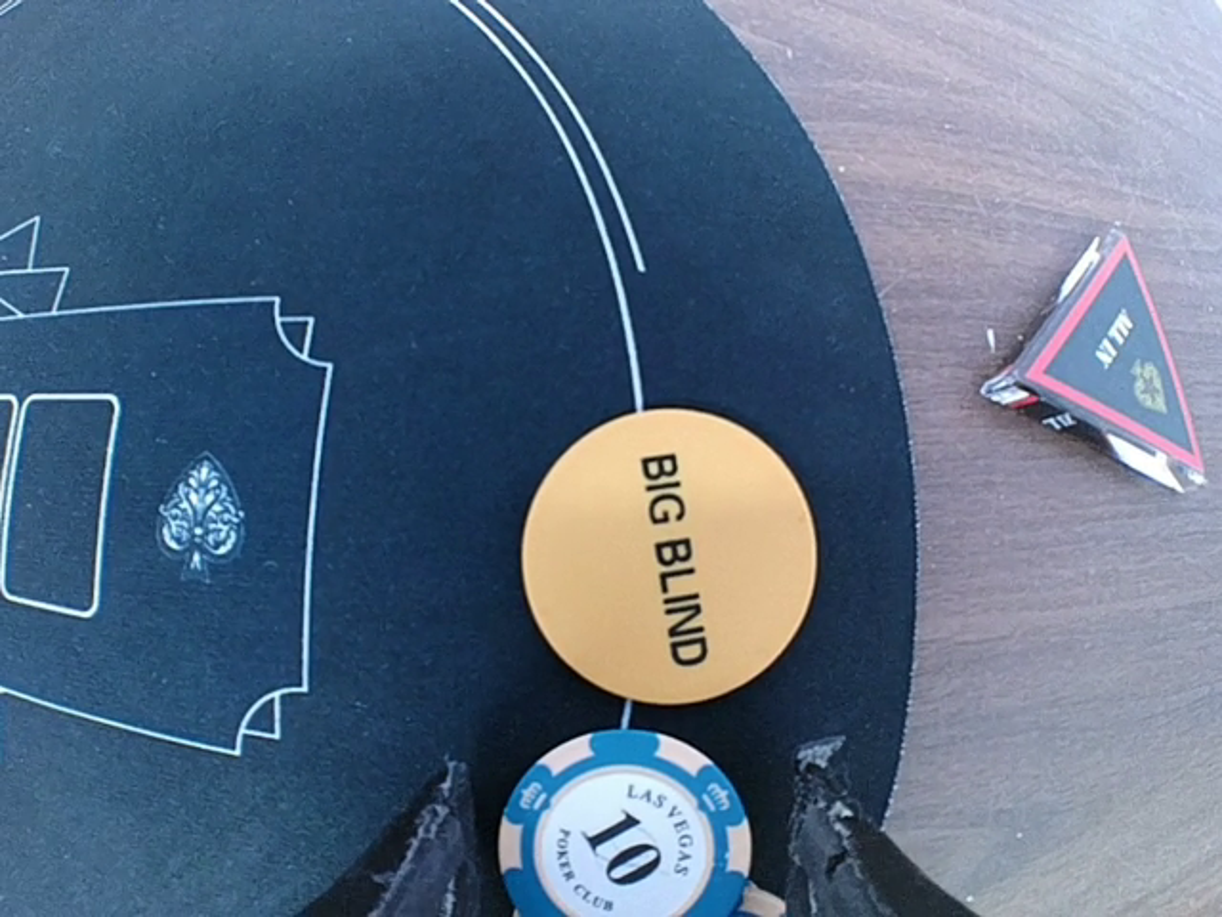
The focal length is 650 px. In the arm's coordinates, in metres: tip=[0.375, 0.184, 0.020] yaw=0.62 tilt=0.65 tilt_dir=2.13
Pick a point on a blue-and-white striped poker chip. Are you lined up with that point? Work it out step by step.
Blue-and-white striped poker chip: at (625, 822)
Where the gripper would land, going straight down: (630, 800)
Offset right in the image ≈ -0.001 m
Offset up in the image ≈ -0.002 m
Image right, in the arm's axes = (cos(yaw), sin(yaw)) = (cos(0.62), sin(0.62)) = (0.814, 0.581)
Image up, in the arm's axes = (-sin(yaw), cos(yaw)) = (-0.581, 0.814)
Move = offset right * image right + offset up * image up = -0.001 * (0.814, 0.581) + (-0.002) * (-0.581, 0.814) = (0.000, -0.002) m
Goal = tip + move = (0.375, 0.184) + (0.000, -0.002) = (0.375, 0.182) m
Length of the move = sqrt(0.000^2 + (-0.002)^2) = 0.002 m
Lined up (within 0.02 m)? 0.002 < 0.02, so yes
